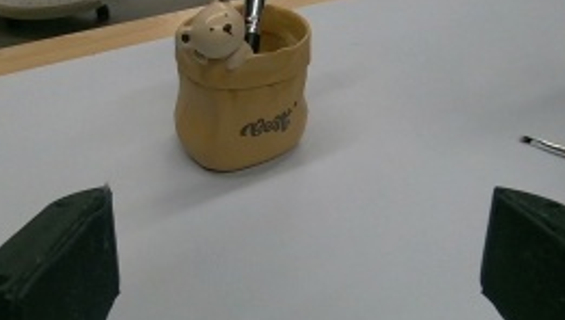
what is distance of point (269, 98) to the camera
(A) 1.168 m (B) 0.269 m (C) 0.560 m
B
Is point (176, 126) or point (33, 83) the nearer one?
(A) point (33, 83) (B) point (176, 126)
B
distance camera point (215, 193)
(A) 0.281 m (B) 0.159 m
A
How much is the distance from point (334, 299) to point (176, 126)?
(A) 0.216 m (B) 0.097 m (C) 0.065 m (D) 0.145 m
D
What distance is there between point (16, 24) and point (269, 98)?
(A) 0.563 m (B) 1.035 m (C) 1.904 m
C
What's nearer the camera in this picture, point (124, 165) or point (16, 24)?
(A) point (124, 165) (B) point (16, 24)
A
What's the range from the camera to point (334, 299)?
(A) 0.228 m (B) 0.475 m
A
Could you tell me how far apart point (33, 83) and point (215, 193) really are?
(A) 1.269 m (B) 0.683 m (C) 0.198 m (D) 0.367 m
C
